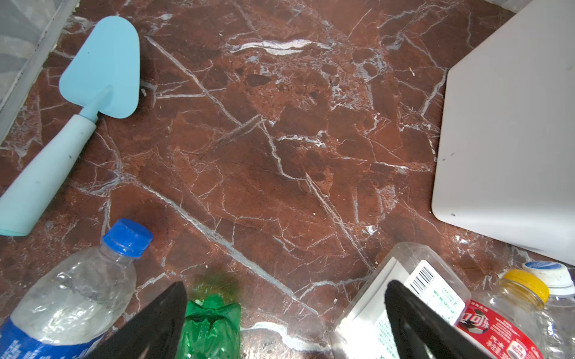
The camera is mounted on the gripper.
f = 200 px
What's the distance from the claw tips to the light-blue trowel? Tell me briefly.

Close to 10.0 inches.

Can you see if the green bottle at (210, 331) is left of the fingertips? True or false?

true

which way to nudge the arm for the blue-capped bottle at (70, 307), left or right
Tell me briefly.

Left.

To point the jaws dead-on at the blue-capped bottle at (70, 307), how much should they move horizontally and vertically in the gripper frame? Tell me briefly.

Shift 5.6 inches left and 1.8 inches down.

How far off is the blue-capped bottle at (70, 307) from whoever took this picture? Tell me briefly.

Its depth is about 5.3 inches.

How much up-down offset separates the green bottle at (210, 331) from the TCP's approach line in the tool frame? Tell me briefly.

Offset is 2.8 inches down.

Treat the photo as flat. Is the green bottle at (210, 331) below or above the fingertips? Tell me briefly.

In the photo, the green bottle at (210, 331) is below the fingertips.

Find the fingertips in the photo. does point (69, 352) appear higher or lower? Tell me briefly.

In the photo, point (69, 352) appears lower than the fingertips.

